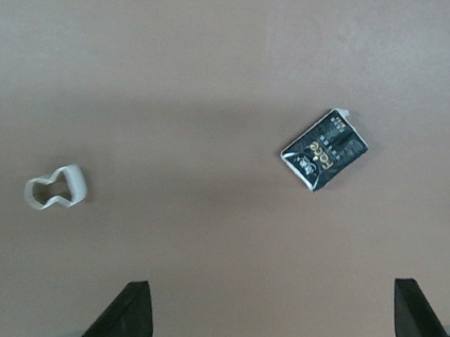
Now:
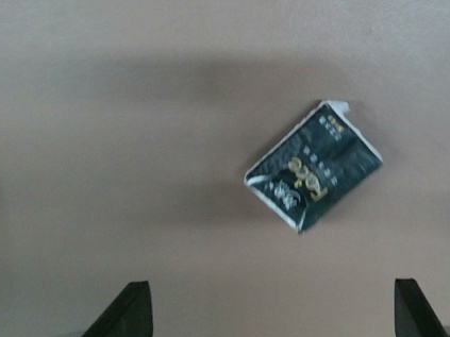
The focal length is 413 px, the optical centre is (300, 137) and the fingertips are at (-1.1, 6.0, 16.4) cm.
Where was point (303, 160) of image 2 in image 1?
[319, 144]
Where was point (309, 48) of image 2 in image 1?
[325, 76]
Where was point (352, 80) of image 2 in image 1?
[351, 97]
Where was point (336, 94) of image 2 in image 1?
[341, 105]
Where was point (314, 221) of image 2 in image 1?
[324, 183]
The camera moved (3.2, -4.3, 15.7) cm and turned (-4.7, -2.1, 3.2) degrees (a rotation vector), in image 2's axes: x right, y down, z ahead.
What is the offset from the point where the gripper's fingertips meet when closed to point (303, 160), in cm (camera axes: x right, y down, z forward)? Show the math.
In image 1: (319, 144)
Lens distortion: small
Corrected for the turn = (319, 144) rotated by (4.7, 2.1, -3.2) degrees = (334, 109)
Disparity in y = 109 - 160 = -51 px
Pixels from centre = 109 - 137 = -28 px
Depth = (focal length * move down - pixels from centre * move ahead) / disparity = (413 * (-4.3) - (-28) * 15.7) / (-51) = (-1775.9 - (-439.6)) / (-51) = -1336.3 / (-51) = 26.2 cm
Right of the camera = (x - centre x) * depth / focal length = (303 - 300) * 26.2 / 413 = 0.2 cm
Down from the camera = (y - centre y) * depth / focal length = (160 - 137) * 26.2 / 413 = 1.5 cm
From the fingertips = (right, down, depth) - fingertips = (0.2, 1.5, 26.2) - (-1.1, 6.0, 16.4) = (1.3, -4.5, 9.8) cm
Between the fingers? no
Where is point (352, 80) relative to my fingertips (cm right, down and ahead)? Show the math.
In image 1: (351, 97)
Lens distortion: small
Corrected for the turn = (351, 97) rotated by (4.7, 2.1, -3.2) degrees = (364, 59)
Disparity in y = 59 - 80 = -21 px
Pixels from centre = 59 - 137 = -78 px
Depth = (focal length * move down - pixels from centre * move ahead) / disparity = (413 * (-4.3) - (-78) * 15.7) / (-21) = (-1775.9 - (-1224.6)) / (-21) = -551.3 / (-21) = 26.3 cm
Right of the camera = (x - centre x) * depth / focal length = (352 - 300) * 26.3 / 413 = 3.3 cm
Down from the camera = (y - centre y) * depth / focal length = (80 - 137) * 26.3 / 413 = -3.6 cm
From the fingertips = (right, down, depth) - fingertips = (3.3, -3.6, 26.3) - (-1.1, 6.0, 16.4) = (4.4, -9.6, 9.9) cm
Between the fingers? no
